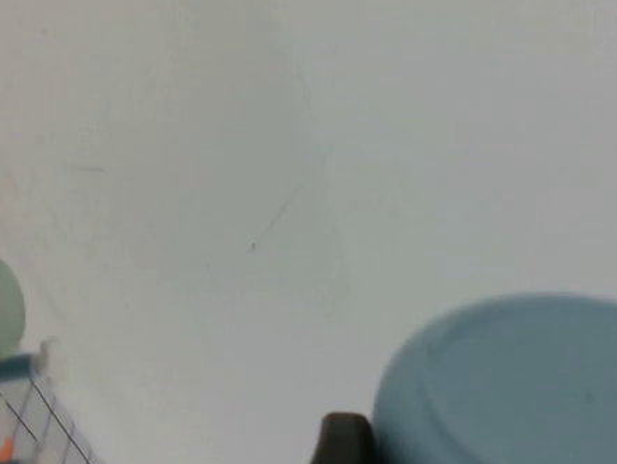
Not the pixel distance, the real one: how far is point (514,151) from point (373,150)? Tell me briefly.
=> 4.1 in or so.
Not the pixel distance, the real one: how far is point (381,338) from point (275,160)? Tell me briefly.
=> 8.6 in or so.
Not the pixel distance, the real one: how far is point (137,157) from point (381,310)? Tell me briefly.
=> 9.9 in or so.
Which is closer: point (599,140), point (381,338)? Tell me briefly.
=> Point (599,140).
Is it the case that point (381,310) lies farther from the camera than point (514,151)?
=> Yes
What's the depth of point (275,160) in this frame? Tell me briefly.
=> 25.3 in from the camera.
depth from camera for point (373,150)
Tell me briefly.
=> Estimated at 24.9 in.
